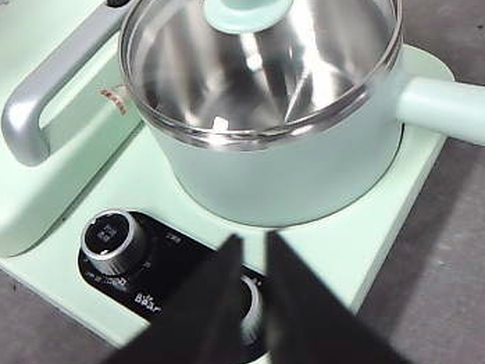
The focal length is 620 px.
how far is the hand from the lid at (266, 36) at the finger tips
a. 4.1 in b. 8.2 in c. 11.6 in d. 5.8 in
b
